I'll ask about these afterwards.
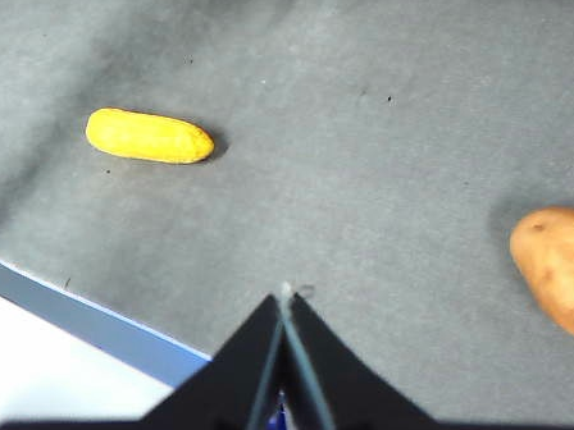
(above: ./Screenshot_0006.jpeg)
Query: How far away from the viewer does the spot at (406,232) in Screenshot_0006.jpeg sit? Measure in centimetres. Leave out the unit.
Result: 44.1
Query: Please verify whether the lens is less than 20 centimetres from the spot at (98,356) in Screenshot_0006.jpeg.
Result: No.
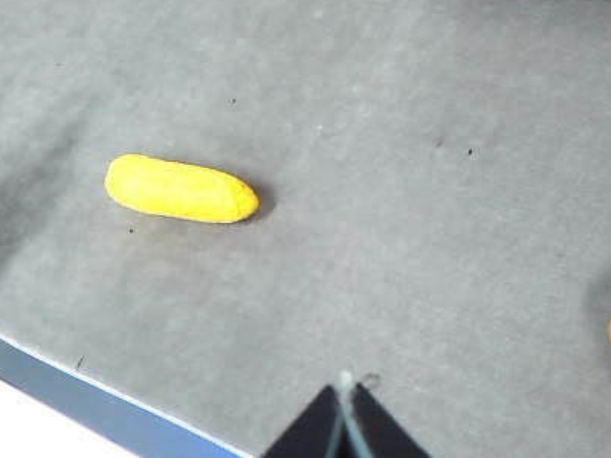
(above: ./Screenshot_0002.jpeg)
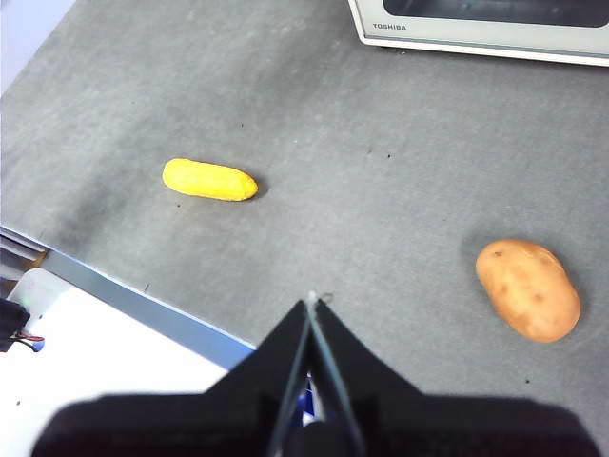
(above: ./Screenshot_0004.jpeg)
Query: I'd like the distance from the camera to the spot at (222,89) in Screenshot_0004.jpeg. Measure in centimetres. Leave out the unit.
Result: 63.1
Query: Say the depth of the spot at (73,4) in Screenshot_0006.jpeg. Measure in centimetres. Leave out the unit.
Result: 68.2
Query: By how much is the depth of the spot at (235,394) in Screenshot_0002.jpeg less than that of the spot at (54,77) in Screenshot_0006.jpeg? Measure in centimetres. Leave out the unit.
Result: 17.2
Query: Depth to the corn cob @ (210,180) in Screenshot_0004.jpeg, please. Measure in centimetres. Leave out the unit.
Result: 51.3
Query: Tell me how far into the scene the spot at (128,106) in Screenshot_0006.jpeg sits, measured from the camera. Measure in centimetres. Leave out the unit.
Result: 58.9
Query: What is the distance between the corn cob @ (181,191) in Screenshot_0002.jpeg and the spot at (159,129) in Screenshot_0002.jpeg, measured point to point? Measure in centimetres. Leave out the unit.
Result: 11.6
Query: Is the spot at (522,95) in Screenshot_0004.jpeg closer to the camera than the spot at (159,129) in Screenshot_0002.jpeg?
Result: Yes.
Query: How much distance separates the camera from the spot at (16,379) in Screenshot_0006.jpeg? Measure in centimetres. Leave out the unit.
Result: 50.6
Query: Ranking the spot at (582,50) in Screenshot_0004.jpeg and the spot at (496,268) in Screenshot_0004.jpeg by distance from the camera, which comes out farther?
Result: spot at (582,50) in Screenshot_0004.jpeg
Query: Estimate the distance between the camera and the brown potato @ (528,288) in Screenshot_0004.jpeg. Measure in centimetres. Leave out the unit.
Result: 33.8
